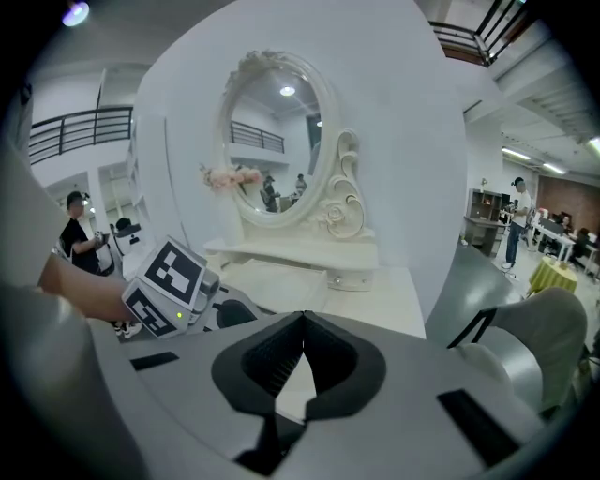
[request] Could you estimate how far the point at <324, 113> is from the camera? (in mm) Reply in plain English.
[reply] About 314 mm.
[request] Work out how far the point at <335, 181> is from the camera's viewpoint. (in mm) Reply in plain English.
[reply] Estimated at 375 mm.
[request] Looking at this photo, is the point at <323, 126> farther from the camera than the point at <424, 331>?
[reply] Yep
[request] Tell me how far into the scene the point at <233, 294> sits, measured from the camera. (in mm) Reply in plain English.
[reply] Roughly 193 mm.
